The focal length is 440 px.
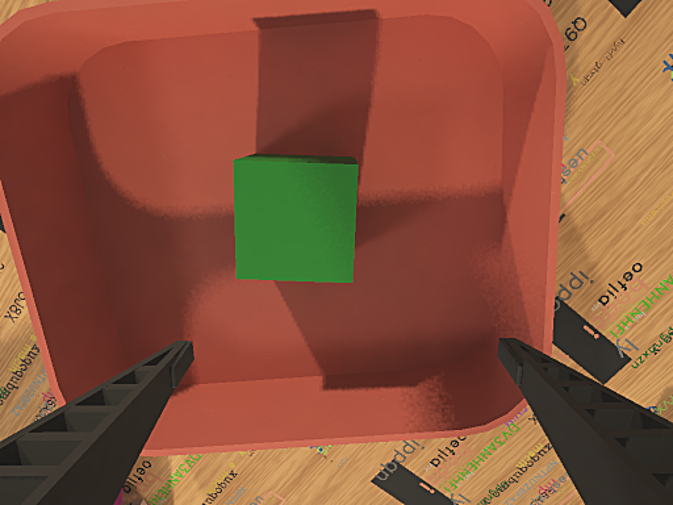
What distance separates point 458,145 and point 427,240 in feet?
0.188

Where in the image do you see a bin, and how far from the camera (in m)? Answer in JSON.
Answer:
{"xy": [288, 80], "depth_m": 0.244}

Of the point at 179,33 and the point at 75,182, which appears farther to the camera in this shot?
the point at 75,182

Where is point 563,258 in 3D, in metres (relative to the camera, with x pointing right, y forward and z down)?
(0.139, 0.273, 0.004)

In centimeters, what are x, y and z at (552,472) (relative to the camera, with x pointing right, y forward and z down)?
(15.4, 31.6, 15.6)

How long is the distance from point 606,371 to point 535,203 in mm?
154

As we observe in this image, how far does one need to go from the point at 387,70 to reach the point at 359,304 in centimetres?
13.7

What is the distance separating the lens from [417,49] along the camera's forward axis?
239mm

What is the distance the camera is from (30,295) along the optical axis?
0.212 metres

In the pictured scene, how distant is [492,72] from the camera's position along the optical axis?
0.242m

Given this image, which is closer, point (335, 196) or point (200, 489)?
point (335, 196)

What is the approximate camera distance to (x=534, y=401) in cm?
11.0

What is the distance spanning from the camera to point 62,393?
22.7 centimetres

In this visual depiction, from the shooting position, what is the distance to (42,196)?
22.4 centimetres

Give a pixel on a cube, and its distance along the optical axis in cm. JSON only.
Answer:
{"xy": [295, 217], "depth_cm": 20.7}

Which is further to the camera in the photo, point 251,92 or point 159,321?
point 159,321

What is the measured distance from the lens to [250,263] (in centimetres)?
21.3

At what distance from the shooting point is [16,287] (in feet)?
0.919

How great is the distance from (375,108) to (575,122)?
114 millimetres
